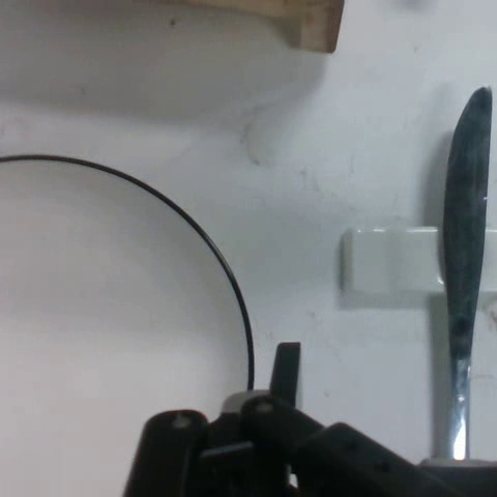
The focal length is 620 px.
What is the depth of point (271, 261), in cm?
28.3
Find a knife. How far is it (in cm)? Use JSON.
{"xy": [466, 229], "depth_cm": 26.8}
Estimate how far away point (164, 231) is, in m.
0.279
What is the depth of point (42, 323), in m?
0.271
